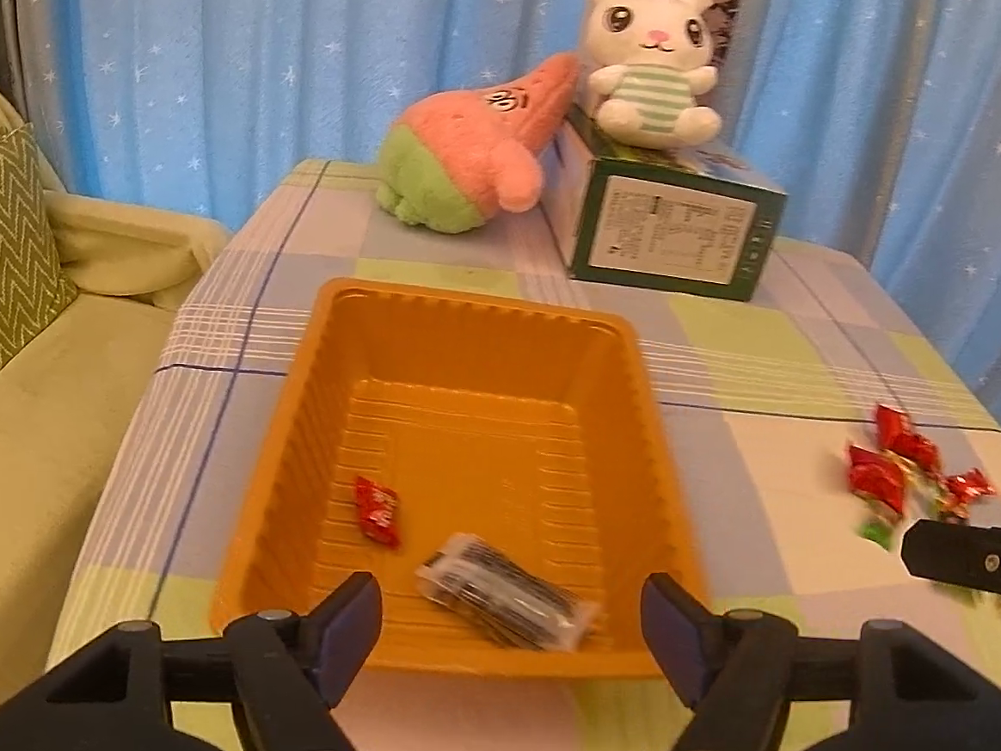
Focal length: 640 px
[request] Would the white bunny plush sit on the left once the photo is rotated through 180 degrees?
[reply] yes
[request] Suppose the red candy at (375, 503) and the white bunny plush were shifted, keeping their distances from the camera, so it looked straight through both. Which would be in front, the white bunny plush or the red candy at (375, 503)?
[reply] the red candy
[request] In top-left-origin pixel coordinates, would checking whether the y of the red candy at (375, 503) exceeds the y of the white bunny plush return true?
[reply] yes
[request] To move the view from the white bunny plush over to the red candy at (375, 503), should the camera pan right or left?
[reply] left
